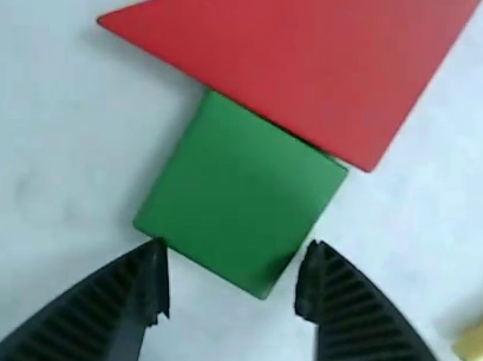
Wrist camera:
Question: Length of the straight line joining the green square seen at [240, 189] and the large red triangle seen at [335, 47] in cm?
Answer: The actual distance between the green square seen at [240, 189] and the large red triangle seen at [335, 47] is close to 3.8 centimeters.

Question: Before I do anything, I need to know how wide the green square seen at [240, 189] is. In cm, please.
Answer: The green square seen at [240, 189] measures 3.7 centimeters across.

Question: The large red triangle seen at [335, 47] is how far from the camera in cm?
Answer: The estimated depth of the large red triangle seen at [335, 47] from the camera is 11.9 centimeters.

